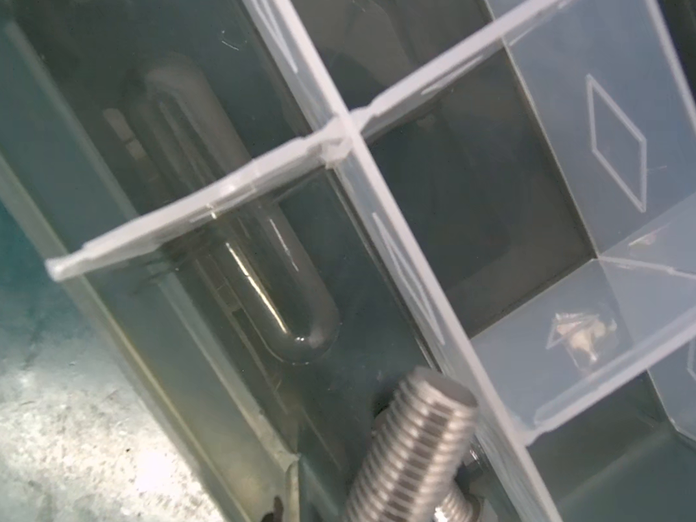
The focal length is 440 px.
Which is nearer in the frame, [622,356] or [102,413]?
[622,356]

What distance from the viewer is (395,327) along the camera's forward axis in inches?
5.77

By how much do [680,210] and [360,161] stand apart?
0.273 ft

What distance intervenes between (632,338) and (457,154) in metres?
0.072

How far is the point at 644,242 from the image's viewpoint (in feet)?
0.416

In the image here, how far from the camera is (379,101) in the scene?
90 millimetres

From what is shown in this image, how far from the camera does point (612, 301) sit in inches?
4.93

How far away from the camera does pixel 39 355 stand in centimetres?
13.6

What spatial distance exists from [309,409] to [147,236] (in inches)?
3.24

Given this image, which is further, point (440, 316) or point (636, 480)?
point (636, 480)

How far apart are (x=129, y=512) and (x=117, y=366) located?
49mm

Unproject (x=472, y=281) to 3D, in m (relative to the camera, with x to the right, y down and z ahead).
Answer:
(0.043, 0.007, 0.150)

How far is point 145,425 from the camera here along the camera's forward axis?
142 mm

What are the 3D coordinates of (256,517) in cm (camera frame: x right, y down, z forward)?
(-3.2, 8.5, 14.9)

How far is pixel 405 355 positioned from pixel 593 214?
7.4cm

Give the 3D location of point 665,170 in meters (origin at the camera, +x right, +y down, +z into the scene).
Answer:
(0.077, -0.020, 0.109)

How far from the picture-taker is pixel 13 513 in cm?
13.9

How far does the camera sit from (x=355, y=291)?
144mm

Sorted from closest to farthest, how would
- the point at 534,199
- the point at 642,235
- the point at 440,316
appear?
the point at 440,316
the point at 642,235
the point at 534,199

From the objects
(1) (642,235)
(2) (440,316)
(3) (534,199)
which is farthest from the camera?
(3) (534,199)

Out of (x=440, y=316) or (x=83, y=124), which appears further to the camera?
(x=83, y=124)

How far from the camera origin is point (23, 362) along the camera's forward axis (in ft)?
0.446
